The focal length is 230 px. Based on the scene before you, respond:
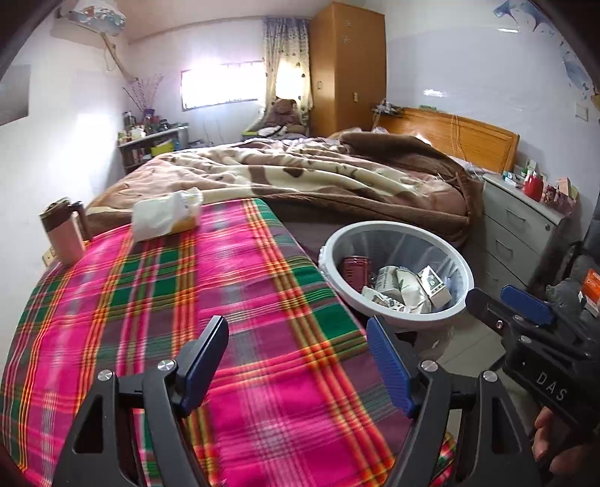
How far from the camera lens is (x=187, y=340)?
215 millimetres

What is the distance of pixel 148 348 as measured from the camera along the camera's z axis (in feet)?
0.662

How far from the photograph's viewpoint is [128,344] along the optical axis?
0.201 m

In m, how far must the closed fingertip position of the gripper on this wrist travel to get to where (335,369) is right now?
0.098

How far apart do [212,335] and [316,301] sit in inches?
6.99

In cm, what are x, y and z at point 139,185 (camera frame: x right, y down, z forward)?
(-67.0, -31.2, 78.2)

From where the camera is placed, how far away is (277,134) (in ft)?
7.217

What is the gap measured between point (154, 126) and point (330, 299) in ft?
9.045

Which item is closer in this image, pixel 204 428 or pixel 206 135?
pixel 204 428

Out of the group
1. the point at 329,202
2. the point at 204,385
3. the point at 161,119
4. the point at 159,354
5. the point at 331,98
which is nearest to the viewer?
the point at 204,385

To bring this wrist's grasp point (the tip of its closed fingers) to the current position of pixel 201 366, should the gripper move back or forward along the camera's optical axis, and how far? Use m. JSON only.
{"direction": "back", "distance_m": 0.051}

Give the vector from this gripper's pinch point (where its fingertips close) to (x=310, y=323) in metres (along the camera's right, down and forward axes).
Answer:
(0.015, 0.035, 0.109)

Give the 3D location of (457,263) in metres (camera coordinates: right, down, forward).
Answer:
(0.271, 0.007, 0.321)

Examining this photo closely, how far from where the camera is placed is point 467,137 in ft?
3.190

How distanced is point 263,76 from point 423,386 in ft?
9.628

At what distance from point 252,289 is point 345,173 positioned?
2.173 feet

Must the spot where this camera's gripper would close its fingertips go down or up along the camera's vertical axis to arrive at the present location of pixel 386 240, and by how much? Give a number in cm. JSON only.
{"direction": "up", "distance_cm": 7.0}

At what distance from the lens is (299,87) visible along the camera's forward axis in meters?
2.122

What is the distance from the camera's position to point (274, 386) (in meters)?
0.179

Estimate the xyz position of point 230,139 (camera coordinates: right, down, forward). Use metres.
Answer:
(-0.780, -1.409, 2.384)

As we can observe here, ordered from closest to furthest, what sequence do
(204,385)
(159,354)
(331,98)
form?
(204,385) → (159,354) → (331,98)

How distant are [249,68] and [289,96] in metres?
0.617

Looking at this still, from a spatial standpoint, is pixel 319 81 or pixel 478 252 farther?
pixel 319 81

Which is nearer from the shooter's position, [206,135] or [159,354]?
[159,354]

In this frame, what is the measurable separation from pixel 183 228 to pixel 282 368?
12.55 inches

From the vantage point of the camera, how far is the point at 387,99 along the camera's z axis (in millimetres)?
1727

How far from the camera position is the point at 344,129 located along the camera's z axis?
1867 millimetres
